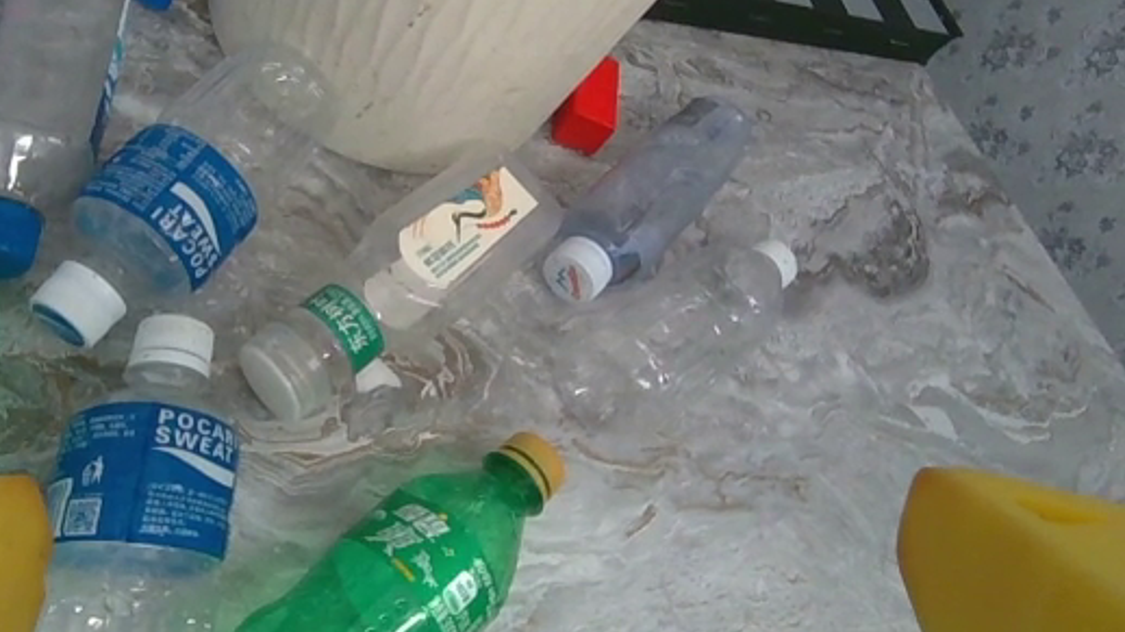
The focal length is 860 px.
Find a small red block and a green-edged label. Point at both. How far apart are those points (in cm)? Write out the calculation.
Small red block: pixel (585, 122), depth ≈ 51.1 cm
Green-edged label: pixel (344, 313), depth ≈ 35.8 cm
Offset across the image ≈ 15.6 cm
Depth offset = 51.1 - 35.8 = 15.3 cm
Total distance = √(offset across the image² + depth offset²) = √(15.6² + 15.3²) = 21.9 cm
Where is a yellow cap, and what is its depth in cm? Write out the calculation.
Position in the image: (537, 454)
Edges: (513, 435), (561, 485)
Size in pixels = √((561 - 513)² + (485 - 435)²) = 69 px
Actual size ≈ 2.9 cm
Depth = focal length × actual size / size in pixels = 860 × 2.9 / 69 = 36.1 cm
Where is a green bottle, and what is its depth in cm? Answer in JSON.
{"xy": [411, 585], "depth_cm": 29.6}
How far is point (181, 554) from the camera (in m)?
0.279
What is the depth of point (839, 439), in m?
0.487
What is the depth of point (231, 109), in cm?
37.3
